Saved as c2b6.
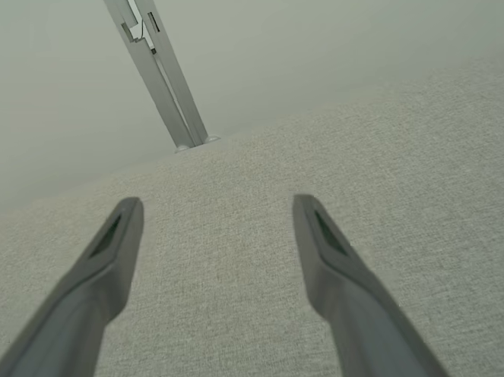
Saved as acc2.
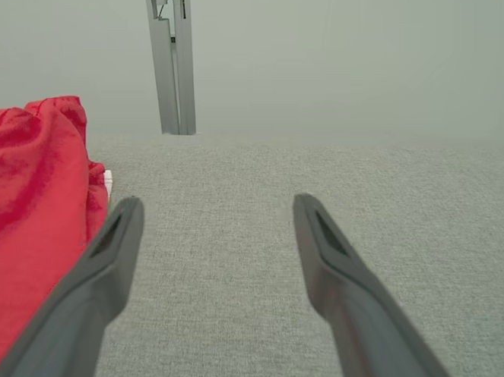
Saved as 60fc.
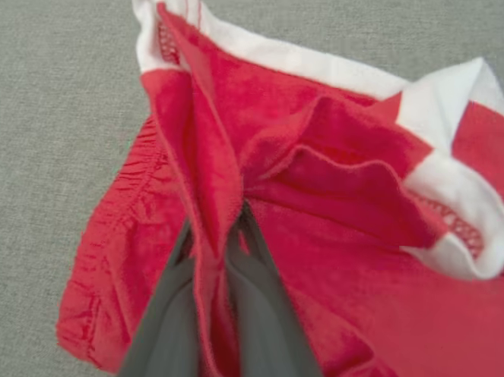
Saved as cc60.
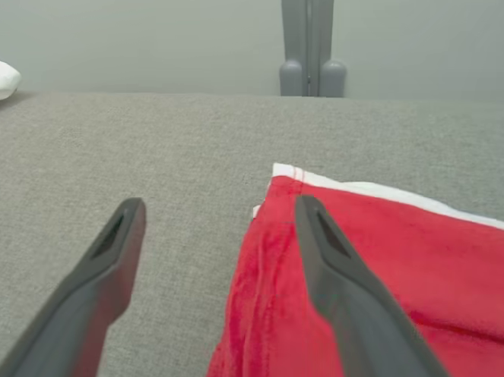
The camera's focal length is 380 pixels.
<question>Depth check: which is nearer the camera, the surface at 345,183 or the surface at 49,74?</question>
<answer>surface at 345,183</answer>
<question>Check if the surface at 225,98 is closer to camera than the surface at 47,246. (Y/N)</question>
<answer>N</answer>
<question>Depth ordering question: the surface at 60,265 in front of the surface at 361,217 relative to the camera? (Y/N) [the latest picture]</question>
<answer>N</answer>
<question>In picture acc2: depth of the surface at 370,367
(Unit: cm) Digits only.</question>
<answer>6.6</answer>
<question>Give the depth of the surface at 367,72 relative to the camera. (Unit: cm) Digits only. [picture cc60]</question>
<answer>62.6</answer>
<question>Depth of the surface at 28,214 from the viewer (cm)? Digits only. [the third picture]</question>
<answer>18.9</answer>
